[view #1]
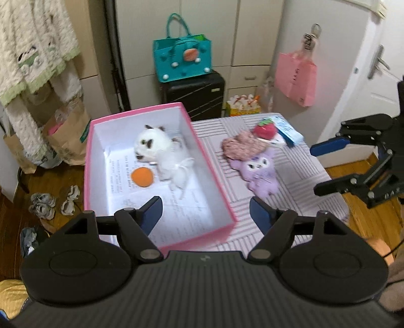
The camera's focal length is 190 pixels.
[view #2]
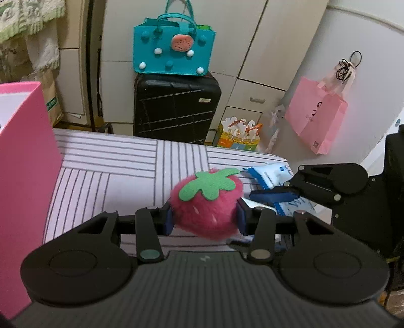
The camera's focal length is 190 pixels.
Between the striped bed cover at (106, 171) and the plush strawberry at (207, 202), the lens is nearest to the plush strawberry.
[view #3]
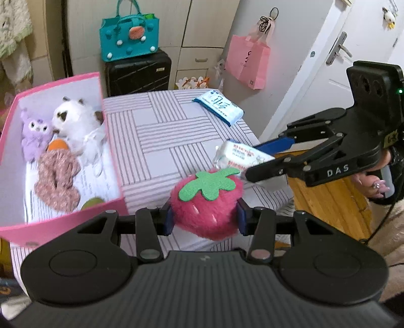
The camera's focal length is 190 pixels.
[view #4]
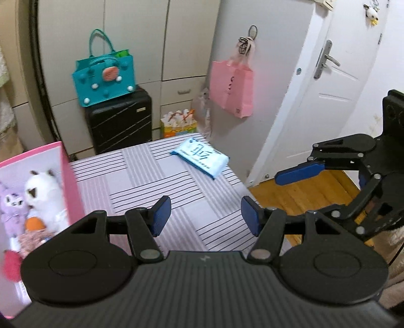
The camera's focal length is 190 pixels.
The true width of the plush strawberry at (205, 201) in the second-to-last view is 2 inches.
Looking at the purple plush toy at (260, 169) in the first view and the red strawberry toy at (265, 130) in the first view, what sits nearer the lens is the purple plush toy.
